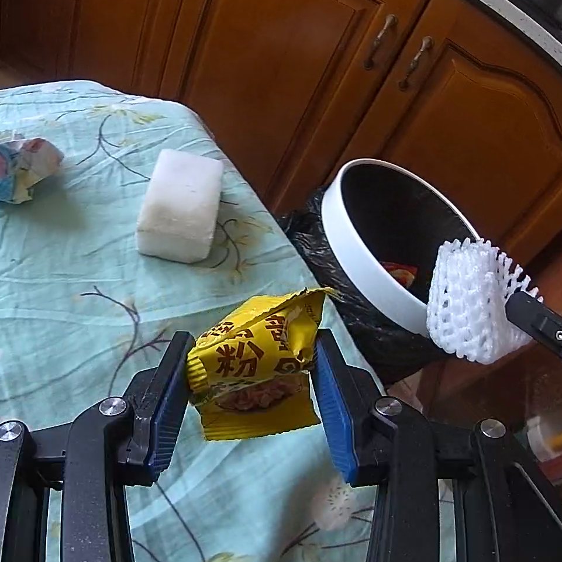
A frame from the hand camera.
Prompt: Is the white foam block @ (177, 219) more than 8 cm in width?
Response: no

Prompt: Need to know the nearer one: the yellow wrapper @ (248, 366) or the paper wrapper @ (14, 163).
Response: the yellow wrapper

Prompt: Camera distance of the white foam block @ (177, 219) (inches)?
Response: 8.7 in

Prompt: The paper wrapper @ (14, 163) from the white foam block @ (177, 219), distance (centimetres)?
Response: 11.9 cm

